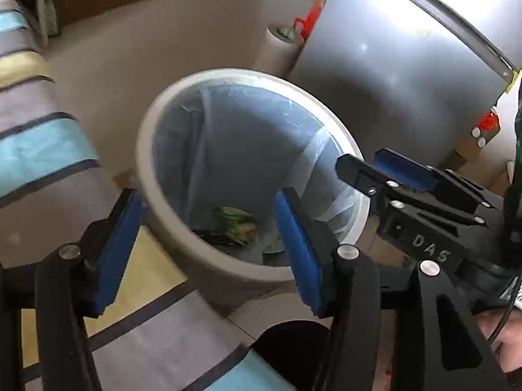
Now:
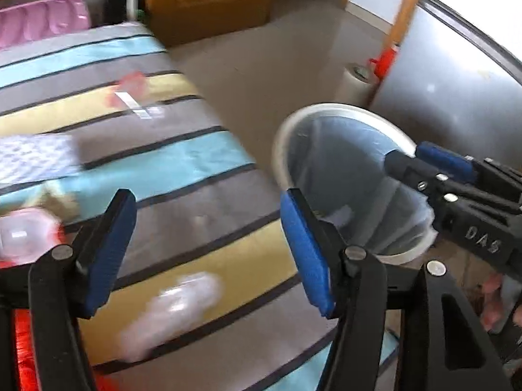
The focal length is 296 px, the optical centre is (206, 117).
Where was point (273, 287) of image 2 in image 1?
[103, 330]
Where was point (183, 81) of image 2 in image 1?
[33, 60]
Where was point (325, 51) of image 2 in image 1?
[250, 12]
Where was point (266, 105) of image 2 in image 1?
[183, 72]
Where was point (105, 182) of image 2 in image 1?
out of view
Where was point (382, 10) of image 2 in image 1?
out of view
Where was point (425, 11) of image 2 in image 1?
out of view
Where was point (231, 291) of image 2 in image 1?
hidden
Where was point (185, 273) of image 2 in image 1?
hidden
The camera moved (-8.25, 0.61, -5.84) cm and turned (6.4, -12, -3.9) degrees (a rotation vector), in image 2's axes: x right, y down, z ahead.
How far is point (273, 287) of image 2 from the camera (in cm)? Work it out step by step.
In image 1: (103, 330)
Lens distortion: too large to triangulate
Estimated depth ≈ 17.2 cm
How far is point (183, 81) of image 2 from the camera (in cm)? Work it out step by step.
In image 1: (33, 60)
Lens distortion: too large to triangulate
Estimated depth ≈ 33.5 cm
